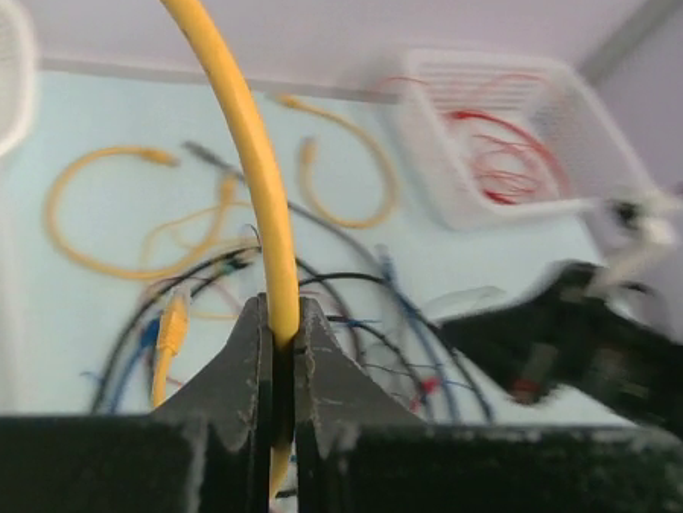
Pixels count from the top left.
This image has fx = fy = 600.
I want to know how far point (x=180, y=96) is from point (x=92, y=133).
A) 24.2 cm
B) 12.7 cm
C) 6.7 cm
B
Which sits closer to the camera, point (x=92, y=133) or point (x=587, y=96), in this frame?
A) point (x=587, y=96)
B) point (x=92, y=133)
B
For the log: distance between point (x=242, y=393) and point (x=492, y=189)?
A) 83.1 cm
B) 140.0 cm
A
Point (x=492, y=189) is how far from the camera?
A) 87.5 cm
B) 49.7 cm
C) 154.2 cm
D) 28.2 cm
A
